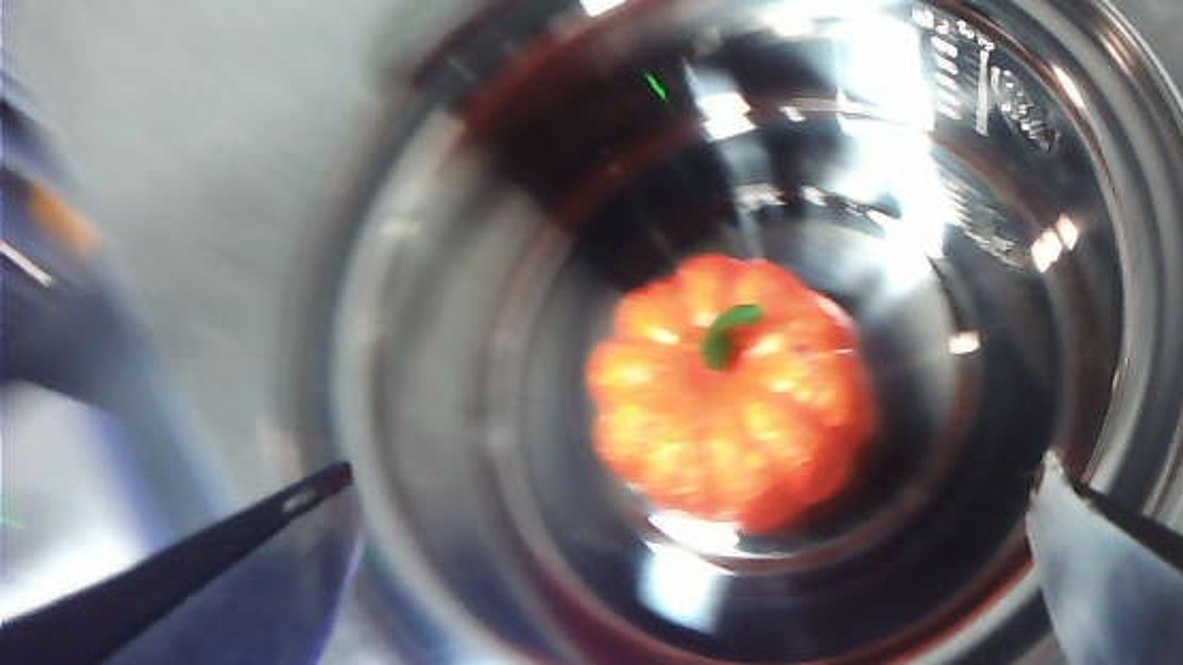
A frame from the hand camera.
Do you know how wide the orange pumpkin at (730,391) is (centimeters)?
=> A grasp on the orange pumpkin at (730,391) requires a jaw opening of about 9.1cm.
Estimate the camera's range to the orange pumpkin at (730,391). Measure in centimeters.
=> The camera is separated from the orange pumpkin at (730,391) by 28.0cm.
